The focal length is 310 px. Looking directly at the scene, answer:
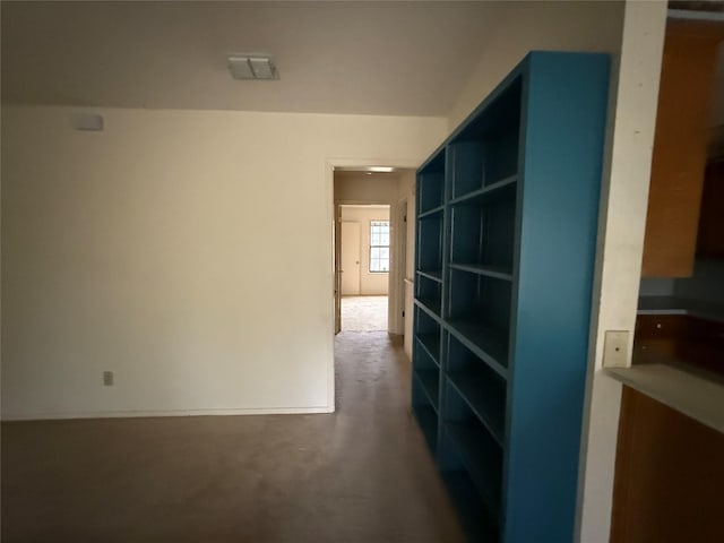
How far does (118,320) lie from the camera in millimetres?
2695

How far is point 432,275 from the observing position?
2.29m

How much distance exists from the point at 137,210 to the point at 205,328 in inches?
44.8

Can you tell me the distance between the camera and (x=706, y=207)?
1.63m

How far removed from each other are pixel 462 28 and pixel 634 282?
4.99ft

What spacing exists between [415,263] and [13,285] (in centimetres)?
338

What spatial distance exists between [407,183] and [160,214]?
10.3ft

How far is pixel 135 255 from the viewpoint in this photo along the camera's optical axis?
8.79 ft

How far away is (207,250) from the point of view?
271 cm

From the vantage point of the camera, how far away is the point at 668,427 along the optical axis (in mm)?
1035

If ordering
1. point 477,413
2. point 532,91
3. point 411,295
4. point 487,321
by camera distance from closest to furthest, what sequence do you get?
1. point 532,91
2. point 477,413
3. point 487,321
4. point 411,295

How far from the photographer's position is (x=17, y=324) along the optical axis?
2.63m

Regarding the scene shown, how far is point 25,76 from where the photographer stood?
2139 mm

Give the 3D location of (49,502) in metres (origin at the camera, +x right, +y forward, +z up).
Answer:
(-1.79, 1.80, -1.33)

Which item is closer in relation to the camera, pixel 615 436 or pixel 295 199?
pixel 615 436

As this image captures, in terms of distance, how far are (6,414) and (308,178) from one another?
3258 mm

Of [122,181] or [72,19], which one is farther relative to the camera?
[122,181]

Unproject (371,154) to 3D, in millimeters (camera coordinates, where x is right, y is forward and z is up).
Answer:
(84, 2748, 1023)

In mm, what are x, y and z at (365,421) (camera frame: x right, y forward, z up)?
(34, 2672, -1273)

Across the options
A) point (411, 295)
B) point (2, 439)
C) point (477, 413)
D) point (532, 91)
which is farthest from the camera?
point (411, 295)

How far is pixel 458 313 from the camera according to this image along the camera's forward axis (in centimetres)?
197

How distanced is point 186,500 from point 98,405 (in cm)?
155
